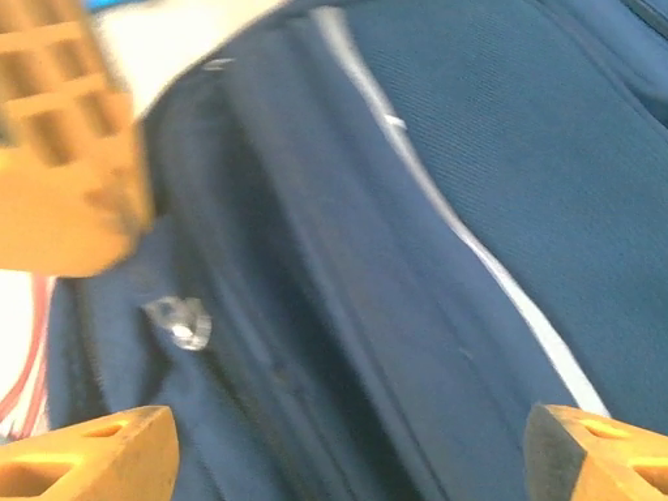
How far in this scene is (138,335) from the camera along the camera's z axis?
0.155 metres

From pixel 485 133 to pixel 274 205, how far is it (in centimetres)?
9.0

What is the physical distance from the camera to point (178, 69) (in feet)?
1.047

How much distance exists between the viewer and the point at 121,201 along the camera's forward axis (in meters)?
0.113

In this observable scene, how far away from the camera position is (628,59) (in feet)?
0.720

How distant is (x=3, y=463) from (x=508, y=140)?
186mm

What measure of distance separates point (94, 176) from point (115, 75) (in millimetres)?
32

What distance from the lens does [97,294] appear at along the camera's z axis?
0.160 metres

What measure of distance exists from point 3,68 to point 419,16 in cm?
17.5

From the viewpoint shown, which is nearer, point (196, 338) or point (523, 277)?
point (196, 338)

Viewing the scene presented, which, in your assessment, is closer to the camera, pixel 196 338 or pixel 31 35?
pixel 31 35

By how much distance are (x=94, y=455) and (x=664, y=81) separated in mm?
245

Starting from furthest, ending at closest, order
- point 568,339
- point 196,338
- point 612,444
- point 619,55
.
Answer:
point 619,55 → point 568,339 → point 196,338 → point 612,444

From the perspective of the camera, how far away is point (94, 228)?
4.08 inches

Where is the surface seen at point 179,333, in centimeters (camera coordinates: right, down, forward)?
(-3.9, 2.1, 13.1)

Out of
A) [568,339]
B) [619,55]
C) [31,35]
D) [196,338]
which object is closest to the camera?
[31,35]

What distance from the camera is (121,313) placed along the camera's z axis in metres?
0.156

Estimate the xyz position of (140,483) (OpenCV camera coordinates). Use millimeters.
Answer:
(-30, 36, 81)

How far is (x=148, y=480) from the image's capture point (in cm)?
8.4

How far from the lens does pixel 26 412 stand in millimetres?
219

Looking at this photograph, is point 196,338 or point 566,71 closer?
point 196,338

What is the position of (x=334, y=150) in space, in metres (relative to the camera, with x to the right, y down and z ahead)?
(0.000, -0.035, 0.179)

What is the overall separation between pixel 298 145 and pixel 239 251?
46 mm
